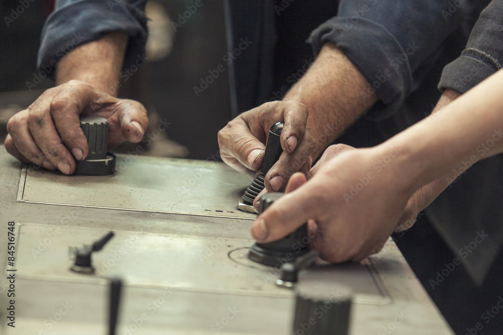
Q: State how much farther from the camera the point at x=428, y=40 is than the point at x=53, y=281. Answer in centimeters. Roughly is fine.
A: 46
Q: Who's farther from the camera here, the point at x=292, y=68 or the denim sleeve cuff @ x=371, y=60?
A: point at x=292, y=68
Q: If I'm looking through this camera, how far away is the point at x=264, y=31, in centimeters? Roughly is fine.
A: 120
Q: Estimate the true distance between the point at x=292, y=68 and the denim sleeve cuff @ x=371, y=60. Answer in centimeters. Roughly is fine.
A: 28
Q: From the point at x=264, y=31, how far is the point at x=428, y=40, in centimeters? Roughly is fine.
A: 31
